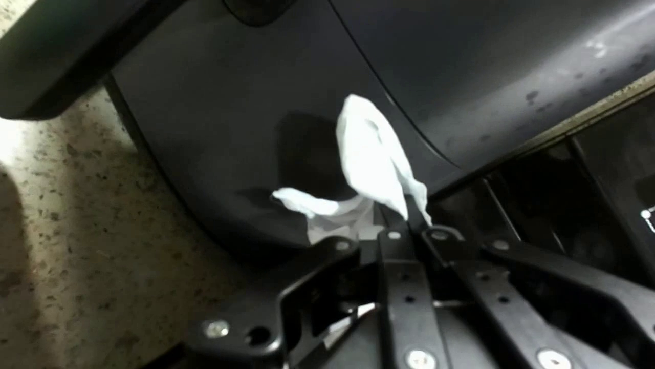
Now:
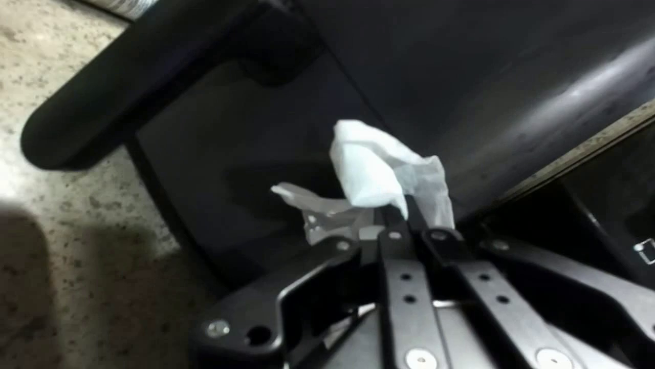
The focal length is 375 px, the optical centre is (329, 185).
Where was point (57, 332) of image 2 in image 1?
[34, 287]
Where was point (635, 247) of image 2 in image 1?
[643, 213]
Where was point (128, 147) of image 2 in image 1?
[108, 89]
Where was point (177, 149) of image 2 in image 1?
[155, 96]
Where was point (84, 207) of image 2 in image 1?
[60, 156]
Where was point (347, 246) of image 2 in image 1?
on the gripper
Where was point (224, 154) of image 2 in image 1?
[204, 103]
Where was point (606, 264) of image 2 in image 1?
[608, 229]
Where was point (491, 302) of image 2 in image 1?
on the gripper
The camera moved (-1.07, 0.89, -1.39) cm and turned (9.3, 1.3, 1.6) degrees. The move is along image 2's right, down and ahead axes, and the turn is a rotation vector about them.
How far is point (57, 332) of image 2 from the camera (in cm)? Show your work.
Match in image 1: (34, 287)
Lens distortion: small
With the camera's turn undone = (34, 287) rotated by (-9.3, -1.3, -1.6) degrees = (5, 368)
Shift in x = 5 - 57 = -52 px
Pixels from centre = 5 - 329 = -324 px
Depth = (focal length × move right - pixels from centre × move ahead) / shift = (375 × (-1.07) - (-324) × (-1.39)) / (-52) = (-401.25 - 450.36) / (-52) = -851.61 / (-52) = 16.4 cm
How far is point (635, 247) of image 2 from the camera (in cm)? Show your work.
Match in image 1: (643, 213)
Lens distortion: small
With the camera's turn undone = (643, 213) rotated by (-9.3, -1.3, -1.6) degrees = (637, 266)
Shift in y = 266 - 247 = 19 px
Pixels from centre = 266 - 185 = 81 px
Depth = (focal length × move down - pixels from centre × move ahead) / shift = (375 × 0.89 - 81 × (-1.39)) / 19 = (333.75 - (-112.59)) / 19 = 446.34 / 19 = 23.5 cm
